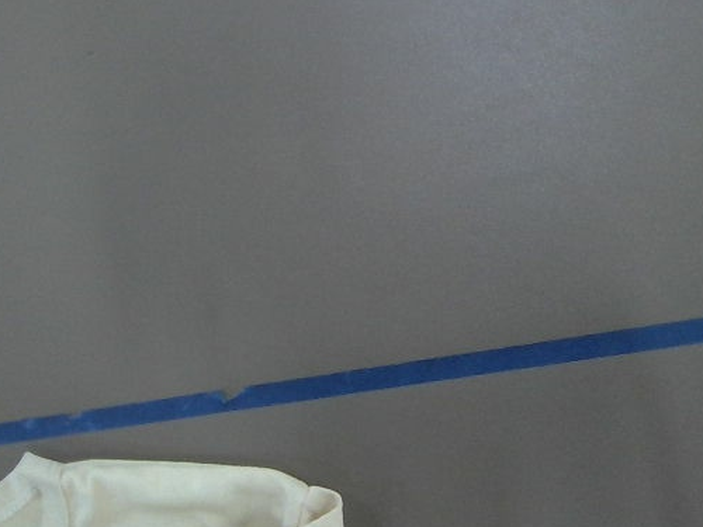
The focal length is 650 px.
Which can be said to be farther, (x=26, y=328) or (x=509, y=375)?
(x=26, y=328)

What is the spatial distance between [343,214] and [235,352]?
0.080 m

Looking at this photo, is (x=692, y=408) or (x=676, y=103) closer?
(x=692, y=408)

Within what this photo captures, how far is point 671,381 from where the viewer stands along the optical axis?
0.263 meters

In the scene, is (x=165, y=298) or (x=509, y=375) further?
(x=165, y=298)

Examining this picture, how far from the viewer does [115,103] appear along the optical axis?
1.087 feet

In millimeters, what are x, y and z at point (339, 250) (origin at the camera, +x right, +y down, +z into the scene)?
(-5, -6, 297)

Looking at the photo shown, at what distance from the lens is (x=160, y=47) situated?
332mm

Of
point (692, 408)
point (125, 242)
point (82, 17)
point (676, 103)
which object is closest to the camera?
point (692, 408)

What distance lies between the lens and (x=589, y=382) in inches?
10.57

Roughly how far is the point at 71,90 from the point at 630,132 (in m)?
0.276

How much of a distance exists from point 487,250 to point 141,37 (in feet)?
0.684

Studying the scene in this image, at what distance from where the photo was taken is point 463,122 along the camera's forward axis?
297 millimetres

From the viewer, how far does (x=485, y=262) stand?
0.284 metres

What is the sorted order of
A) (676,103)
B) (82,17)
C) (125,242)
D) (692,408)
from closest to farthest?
(692,408), (676,103), (125,242), (82,17)

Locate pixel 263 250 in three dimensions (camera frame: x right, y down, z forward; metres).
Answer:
(-0.041, -0.006, 0.303)

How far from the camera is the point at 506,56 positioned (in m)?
0.298

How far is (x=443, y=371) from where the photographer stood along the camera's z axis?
0.918 feet

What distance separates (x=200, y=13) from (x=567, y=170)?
0.656 feet

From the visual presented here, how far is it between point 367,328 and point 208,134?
12.4 cm

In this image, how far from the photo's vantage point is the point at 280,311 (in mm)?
297

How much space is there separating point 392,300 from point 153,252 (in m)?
0.118

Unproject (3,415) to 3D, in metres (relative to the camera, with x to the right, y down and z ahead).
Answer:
(-0.164, 0.072, 0.314)
